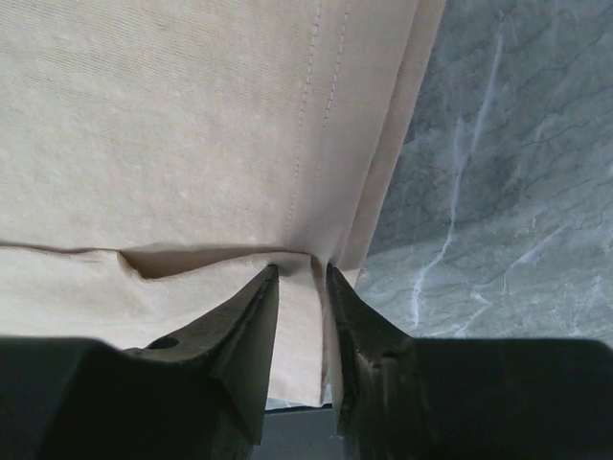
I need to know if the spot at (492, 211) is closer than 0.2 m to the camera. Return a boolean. true
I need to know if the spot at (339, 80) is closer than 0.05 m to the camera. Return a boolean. false
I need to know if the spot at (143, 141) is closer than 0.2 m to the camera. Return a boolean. true
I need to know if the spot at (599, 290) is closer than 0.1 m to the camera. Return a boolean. false
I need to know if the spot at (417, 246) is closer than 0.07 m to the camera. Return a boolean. false
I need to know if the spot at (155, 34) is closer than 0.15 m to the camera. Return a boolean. true
